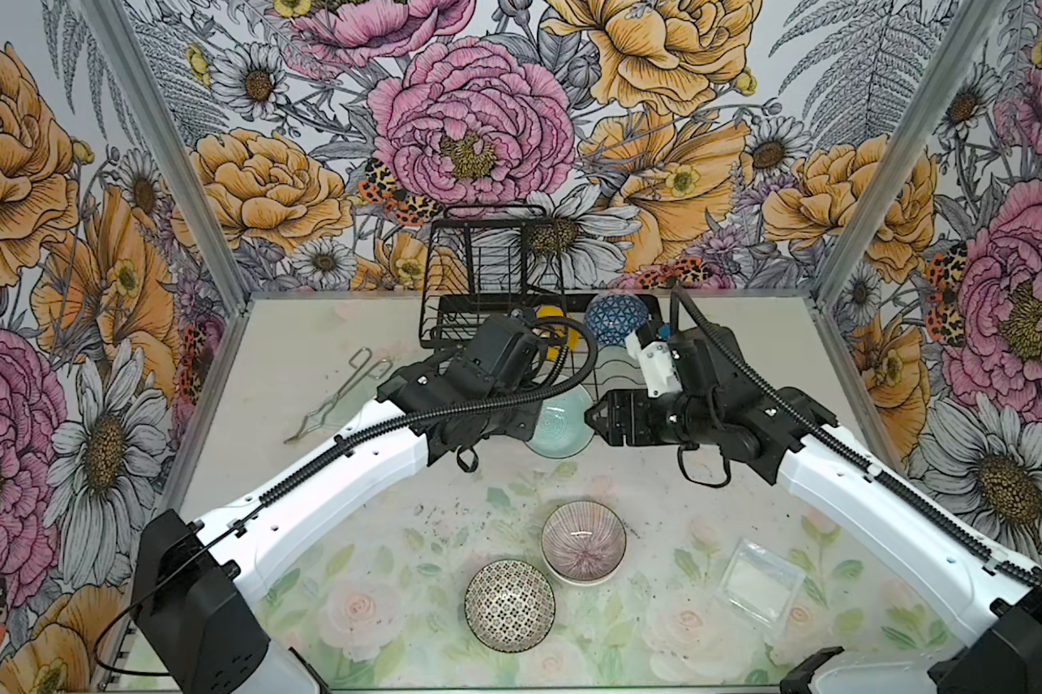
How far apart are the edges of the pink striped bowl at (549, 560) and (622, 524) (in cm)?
11.4
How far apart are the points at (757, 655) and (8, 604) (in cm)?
91.2
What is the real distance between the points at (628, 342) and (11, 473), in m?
0.731
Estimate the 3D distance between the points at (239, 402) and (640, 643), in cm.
74.8
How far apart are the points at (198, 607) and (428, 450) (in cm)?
20.3
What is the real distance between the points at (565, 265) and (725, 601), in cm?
66.9
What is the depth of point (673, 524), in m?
0.934
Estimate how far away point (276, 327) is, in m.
1.212
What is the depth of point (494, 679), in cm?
80.0
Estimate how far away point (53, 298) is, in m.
0.769
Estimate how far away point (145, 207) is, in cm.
96.8
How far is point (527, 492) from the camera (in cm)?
96.2
